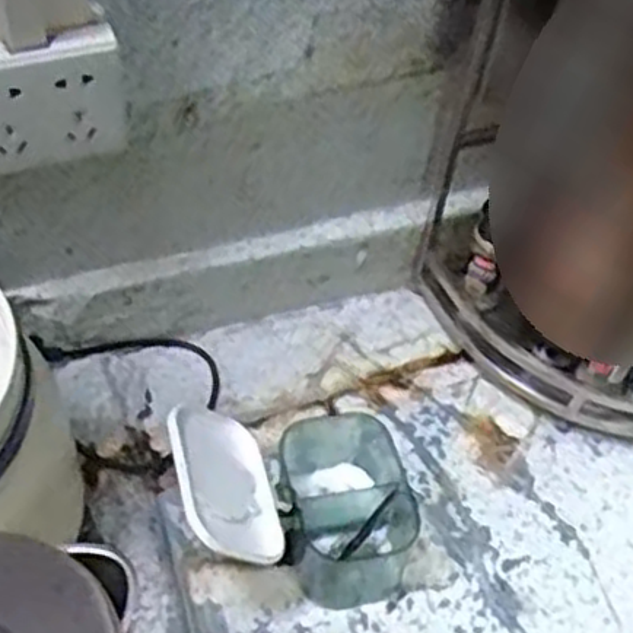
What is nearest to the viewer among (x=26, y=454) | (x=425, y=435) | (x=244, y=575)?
(x=26, y=454)

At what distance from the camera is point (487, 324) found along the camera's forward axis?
33.69 inches

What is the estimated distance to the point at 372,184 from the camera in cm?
81.5

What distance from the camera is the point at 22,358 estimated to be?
559 millimetres

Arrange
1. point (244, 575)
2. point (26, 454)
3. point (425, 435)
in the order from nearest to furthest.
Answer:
point (26, 454) → point (244, 575) → point (425, 435)

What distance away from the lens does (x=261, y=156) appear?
75.0cm

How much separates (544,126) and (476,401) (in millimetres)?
233

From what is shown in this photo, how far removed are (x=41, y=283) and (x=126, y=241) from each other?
7.4 cm

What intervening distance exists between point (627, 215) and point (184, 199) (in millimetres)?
336

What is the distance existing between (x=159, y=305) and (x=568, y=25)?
1.225 ft

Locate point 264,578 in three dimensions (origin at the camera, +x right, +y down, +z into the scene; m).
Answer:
(-0.037, 0.189, 0.704)

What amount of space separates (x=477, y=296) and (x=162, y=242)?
0.272m

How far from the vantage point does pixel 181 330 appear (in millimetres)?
833

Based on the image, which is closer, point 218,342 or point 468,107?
point 468,107

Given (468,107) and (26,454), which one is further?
(468,107)

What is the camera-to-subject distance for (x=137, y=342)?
0.824m

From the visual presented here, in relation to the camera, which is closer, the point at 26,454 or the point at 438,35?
the point at 26,454

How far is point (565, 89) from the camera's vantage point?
2.299 feet

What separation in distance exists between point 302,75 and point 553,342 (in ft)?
1.019

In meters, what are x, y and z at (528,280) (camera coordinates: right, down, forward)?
(0.176, -0.029, 0.823)

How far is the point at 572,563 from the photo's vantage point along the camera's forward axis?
732mm

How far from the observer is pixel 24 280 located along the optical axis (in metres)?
0.757

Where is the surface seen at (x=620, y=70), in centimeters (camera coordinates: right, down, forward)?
(20.8, -16.8, 68.6)
